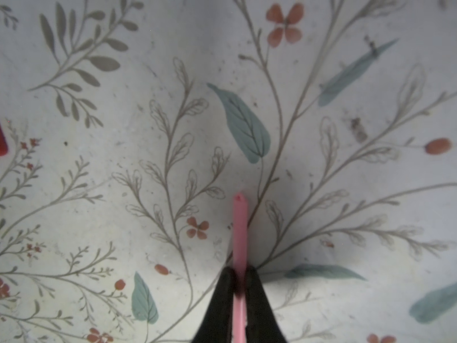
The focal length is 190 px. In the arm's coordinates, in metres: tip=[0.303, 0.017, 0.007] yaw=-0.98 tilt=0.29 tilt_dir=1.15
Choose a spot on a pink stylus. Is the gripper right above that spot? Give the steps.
Pink stylus: at (239, 201)
Going straight down, the gripper lands at: (242, 278)
Gap right in the image ≈ -0.002 m
Gap up in the image ≈ 0.039 m
Image right, in the arm's axes = (cos(yaw), sin(yaw)) = (cos(-0.98), sin(-0.98)) = (0.557, -0.830)
Image up, in the arm's axes = (-sin(yaw), cos(yaw)) = (0.830, 0.557)
Move = gap right × image right + gap up × image up = -0.002 × (0.557, -0.830) + 0.039 × (0.830, 0.557) = (0.031, 0.023) m
New position = tip + move = (0.303, 0.017) + (0.031, 0.023) = (0.334, 0.040) m
Distance to move = √(0.031² + 0.023²) = 0.039 m
Lined up (within 0.02 m)? 0.039 ≥ 0.02, so no
